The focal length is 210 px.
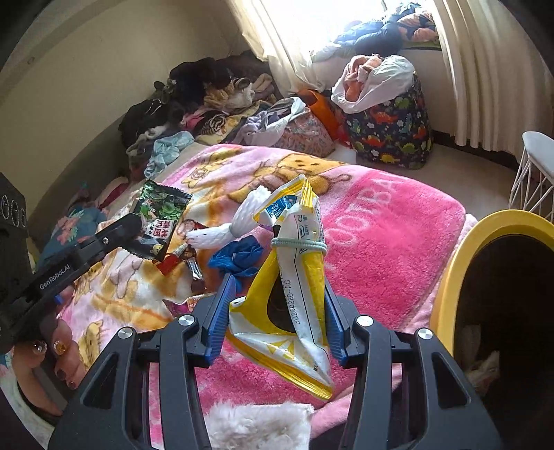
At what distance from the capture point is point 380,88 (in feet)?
2.409

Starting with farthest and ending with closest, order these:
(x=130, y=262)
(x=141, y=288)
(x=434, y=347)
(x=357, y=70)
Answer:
(x=357, y=70) → (x=130, y=262) → (x=141, y=288) → (x=434, y=347)

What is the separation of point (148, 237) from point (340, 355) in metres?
0.174

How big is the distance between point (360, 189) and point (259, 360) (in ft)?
0.895

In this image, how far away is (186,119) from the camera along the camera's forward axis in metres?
1.418

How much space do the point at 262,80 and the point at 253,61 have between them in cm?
25.0

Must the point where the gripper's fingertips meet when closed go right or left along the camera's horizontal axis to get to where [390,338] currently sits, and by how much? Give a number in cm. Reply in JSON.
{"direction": "right", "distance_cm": 4.3}

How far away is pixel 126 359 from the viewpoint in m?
0.049

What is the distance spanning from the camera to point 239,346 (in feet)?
0.306

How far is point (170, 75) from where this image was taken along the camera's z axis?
4.299 feet

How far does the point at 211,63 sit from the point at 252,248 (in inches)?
66.53

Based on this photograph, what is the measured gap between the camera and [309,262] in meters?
0.102

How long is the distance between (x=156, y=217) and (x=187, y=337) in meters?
0.140

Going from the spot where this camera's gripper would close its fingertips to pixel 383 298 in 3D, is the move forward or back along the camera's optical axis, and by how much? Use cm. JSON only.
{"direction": "forward", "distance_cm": 5.0}

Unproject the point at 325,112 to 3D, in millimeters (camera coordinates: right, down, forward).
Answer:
(378, -862, 1395)

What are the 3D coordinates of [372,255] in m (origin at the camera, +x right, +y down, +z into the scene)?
(0.105, 0.031, 0.213)

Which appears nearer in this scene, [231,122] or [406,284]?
[406,284]

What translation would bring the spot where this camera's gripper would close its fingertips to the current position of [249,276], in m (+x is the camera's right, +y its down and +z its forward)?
(-0.033, 0.022, 0.121)

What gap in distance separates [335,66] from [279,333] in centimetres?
175.4

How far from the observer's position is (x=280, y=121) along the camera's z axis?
1.212 m

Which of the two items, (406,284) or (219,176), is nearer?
(406,284)

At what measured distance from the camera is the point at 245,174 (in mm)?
461

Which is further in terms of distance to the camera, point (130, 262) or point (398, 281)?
point (130, 262)

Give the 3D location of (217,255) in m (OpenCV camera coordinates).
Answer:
(-0.077, 0.038, 0.277)

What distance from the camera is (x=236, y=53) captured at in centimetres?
166.7

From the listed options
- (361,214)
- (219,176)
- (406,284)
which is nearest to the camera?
(406,284)

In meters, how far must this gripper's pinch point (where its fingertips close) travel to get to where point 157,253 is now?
0.112
